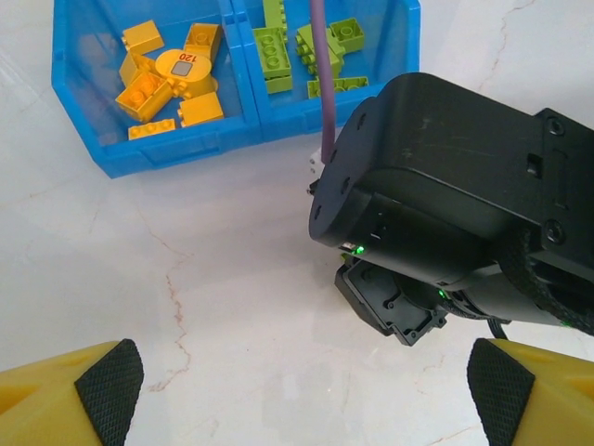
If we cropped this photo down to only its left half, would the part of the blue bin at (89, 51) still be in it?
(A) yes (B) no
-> A
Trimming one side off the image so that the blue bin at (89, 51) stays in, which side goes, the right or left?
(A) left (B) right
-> B
